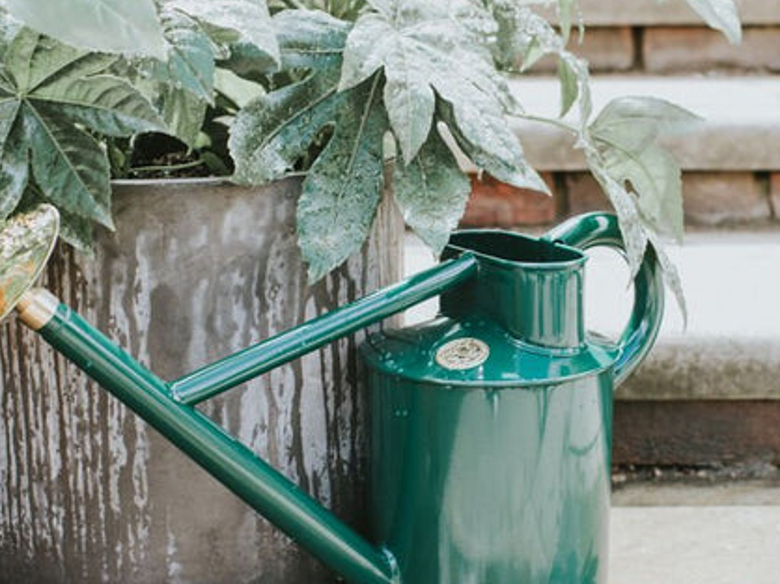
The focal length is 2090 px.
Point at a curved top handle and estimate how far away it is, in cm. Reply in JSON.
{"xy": [642, 284], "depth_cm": 153.7}
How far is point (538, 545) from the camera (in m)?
1.45
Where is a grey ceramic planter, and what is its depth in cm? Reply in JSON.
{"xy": [125, 478], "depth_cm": 148.1}
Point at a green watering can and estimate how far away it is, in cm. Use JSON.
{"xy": [433, 431], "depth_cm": 143.9}
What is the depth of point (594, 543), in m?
1.48
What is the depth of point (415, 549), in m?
1.46
